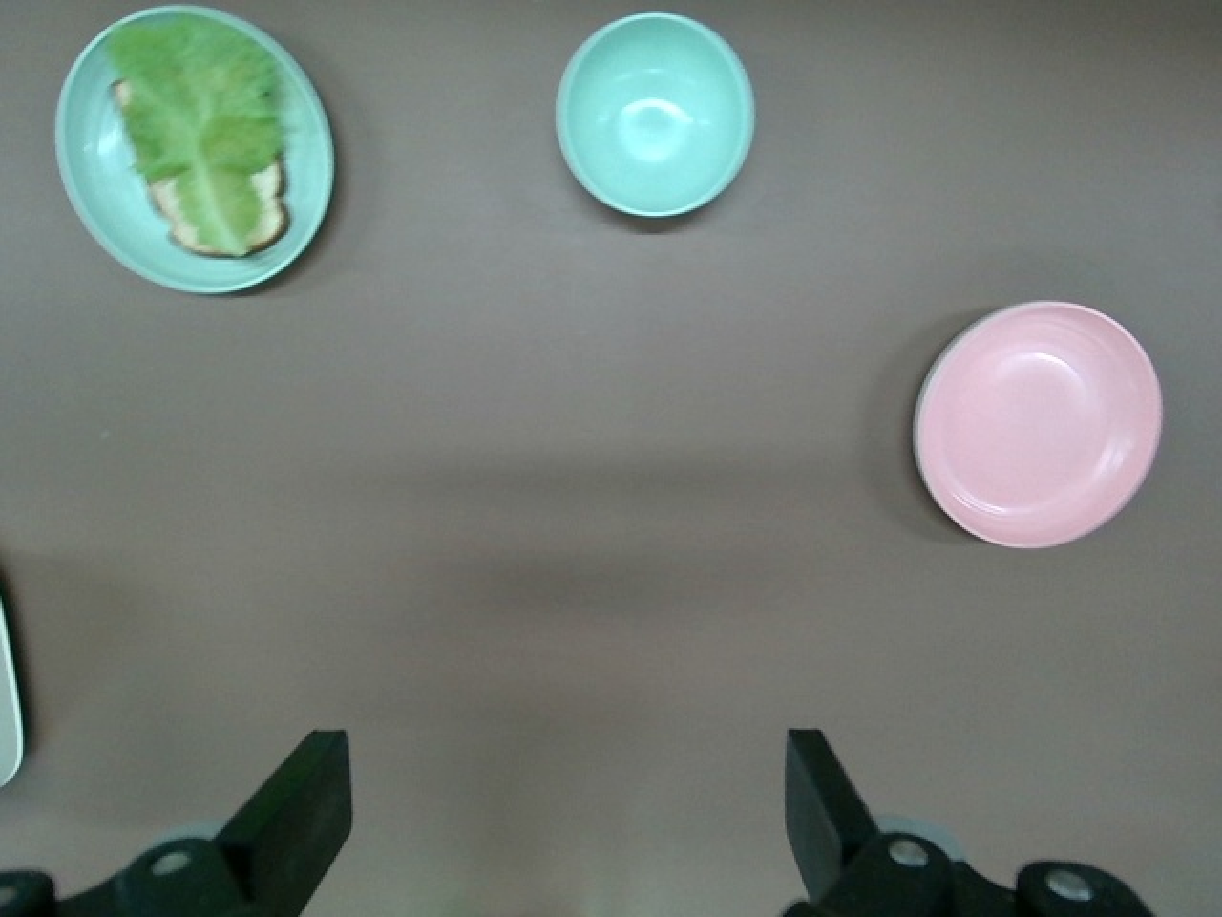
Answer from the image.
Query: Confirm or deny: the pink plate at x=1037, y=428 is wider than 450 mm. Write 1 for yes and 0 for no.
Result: 0
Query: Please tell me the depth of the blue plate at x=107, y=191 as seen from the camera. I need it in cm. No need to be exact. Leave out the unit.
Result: 56
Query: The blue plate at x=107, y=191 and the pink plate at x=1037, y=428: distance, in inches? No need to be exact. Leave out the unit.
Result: 30
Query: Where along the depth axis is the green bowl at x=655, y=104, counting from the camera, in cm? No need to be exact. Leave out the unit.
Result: 55
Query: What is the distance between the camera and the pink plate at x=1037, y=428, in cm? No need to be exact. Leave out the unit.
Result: 61
